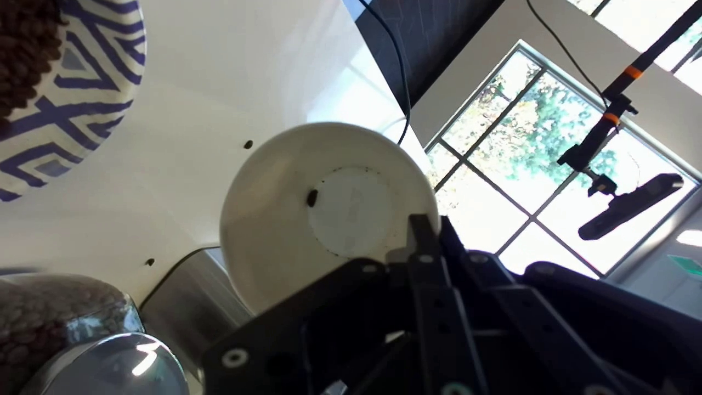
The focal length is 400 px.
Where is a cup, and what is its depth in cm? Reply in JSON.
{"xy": [275, 230], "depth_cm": 19.6}
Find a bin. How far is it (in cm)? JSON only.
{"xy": [188, 299], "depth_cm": 50.0}
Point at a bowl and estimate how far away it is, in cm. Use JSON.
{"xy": [104, 71], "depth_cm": 20.2}
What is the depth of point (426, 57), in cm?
336.2
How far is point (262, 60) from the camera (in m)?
0.342
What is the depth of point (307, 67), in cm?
40.9
